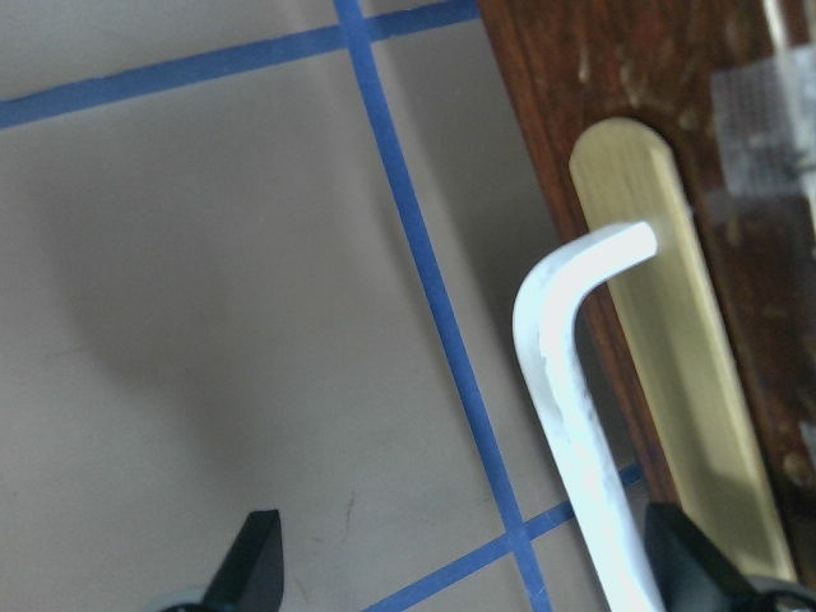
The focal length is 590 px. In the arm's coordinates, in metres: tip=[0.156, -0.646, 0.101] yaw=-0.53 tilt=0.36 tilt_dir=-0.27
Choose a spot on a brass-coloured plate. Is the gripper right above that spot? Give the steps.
Brass-coloured plate: pixel (621, 165)
Spot straight below the gripper: (361, 437)
Offset right in the image: about 0.014 m
Offset up in the image: about 0.086 m
Image right, in the arm's axes = (cos(yaw), sin(yaw)) = (cos(-0.53), sin(-0.53)) = (0.863, -0.506)
Image up, in the arm's axes = (-sin(yaw), cos(yaw)) = (0.506, 0.863)
Move = offset right * image right + offset up * image up = 0.014 * (0.863, -0.506) + 0.086 * (0.506, 0.863) = (0.056, 0.067) m
Goal = tip + move = (0.156, -0.646) + (0.056, 0.067) = (0.212, -0.579) m
Length of the move = sqrt(0.056^2 + 0.067^2) = 0.087 m
Lined up (within 0.02 m)? 0.087 >= 0.02, so no
